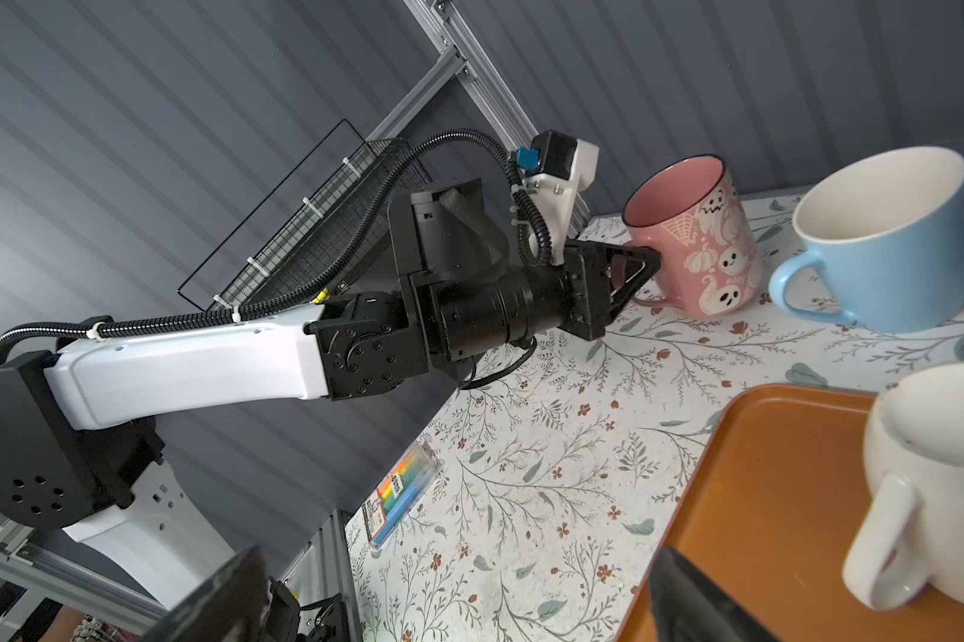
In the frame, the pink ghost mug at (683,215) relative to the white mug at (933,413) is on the left.
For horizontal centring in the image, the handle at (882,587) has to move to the left.
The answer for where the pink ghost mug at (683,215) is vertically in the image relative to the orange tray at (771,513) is up.
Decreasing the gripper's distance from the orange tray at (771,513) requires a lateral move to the right.
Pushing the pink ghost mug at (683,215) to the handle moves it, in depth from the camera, closer
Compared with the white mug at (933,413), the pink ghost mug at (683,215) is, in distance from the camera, farther.
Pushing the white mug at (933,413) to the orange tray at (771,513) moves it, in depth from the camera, farther
